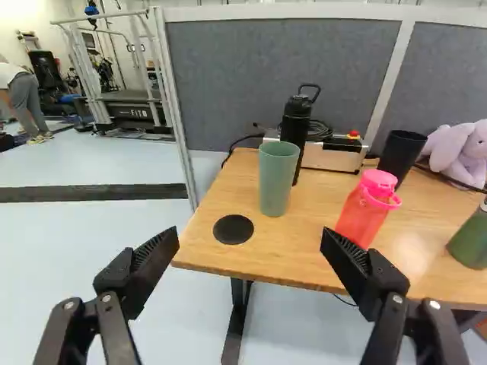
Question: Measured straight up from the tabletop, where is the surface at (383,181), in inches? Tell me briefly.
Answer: It's 6.5 inches up.

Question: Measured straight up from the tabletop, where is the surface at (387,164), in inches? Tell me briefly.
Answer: Its height is 3.4 inches.

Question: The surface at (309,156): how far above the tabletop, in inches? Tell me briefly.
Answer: It's 2.1 inches up.

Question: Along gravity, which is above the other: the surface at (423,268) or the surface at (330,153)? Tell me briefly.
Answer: It's the surface at (330,153).

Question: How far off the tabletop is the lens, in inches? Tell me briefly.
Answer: It's 12.2 inches up.

